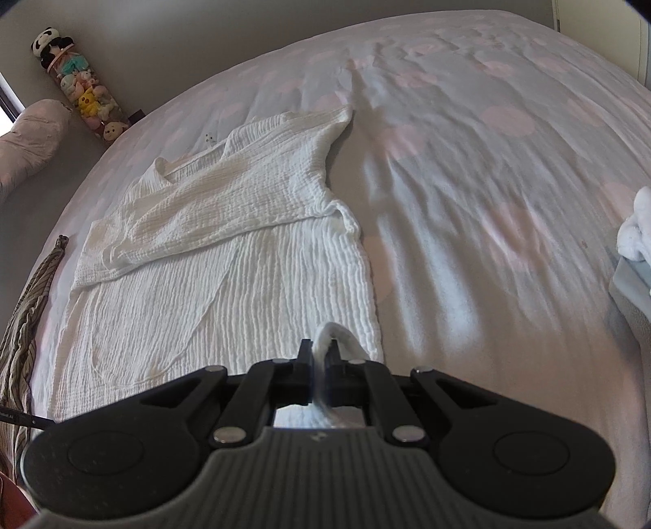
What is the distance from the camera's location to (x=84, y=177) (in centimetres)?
150.9

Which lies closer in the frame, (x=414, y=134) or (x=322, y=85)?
(x=414, y=134)

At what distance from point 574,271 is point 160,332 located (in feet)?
1.259

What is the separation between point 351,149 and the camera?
33.9 centimetres

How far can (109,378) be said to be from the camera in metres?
0.271

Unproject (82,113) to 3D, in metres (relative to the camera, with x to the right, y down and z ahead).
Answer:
(-1.634, -1.092, 1.373)

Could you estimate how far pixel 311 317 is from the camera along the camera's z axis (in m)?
0.234

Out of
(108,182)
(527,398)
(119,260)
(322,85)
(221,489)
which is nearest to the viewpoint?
(221,489)

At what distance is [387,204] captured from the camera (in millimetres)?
273

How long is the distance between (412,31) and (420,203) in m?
0.658

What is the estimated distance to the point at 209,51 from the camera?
138.2 centimetres

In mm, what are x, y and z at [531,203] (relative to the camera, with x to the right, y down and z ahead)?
(189, -62, 219)

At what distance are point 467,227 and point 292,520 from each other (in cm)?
24.5

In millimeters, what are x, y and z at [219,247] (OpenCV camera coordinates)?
(-111, -28, 321)

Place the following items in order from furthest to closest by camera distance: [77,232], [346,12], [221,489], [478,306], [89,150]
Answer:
[89,150], [346,12], [77,232], [478,306], [221,489]

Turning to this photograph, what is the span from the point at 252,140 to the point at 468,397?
1.405 feet

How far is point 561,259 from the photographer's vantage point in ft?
0.602

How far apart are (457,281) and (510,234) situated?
0.066 meters

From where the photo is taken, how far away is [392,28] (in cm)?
63.6

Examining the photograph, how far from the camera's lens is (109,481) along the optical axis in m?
0.035

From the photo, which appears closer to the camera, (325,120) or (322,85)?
(325,120)

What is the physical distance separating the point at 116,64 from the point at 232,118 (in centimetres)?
179.0

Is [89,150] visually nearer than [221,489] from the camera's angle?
No
